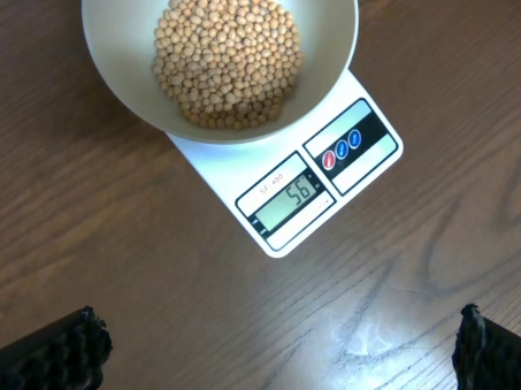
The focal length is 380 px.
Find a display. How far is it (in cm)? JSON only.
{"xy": [298, 192], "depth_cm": 31.1}
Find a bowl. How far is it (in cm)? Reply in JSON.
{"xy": [119, 17], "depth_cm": 24.8}
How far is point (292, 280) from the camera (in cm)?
32.2
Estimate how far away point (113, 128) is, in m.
0.32
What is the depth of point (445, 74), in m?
0.34
